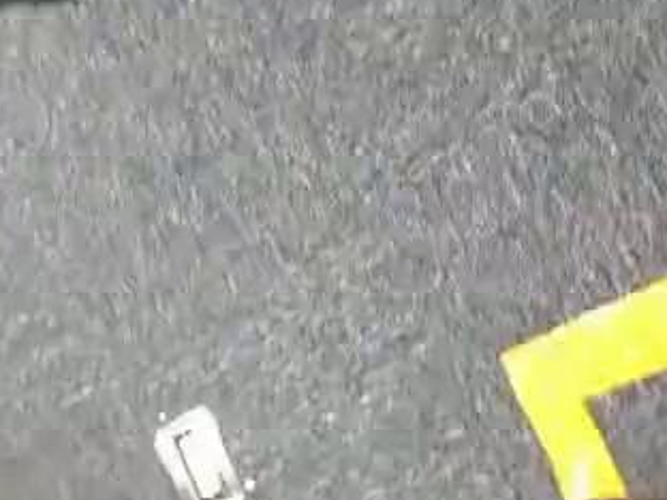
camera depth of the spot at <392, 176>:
61.4 centimeters
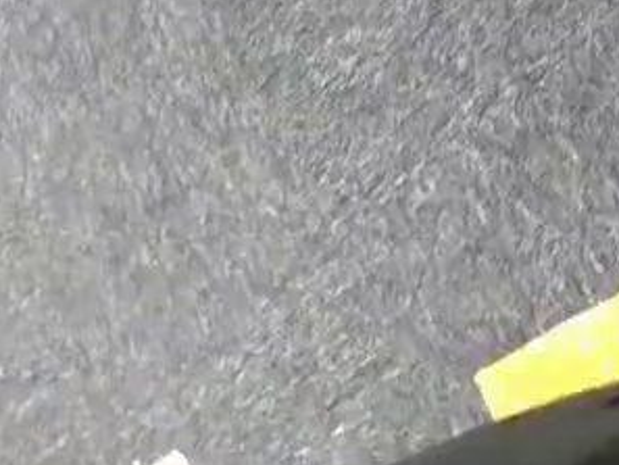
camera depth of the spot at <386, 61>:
57.1 centimeters
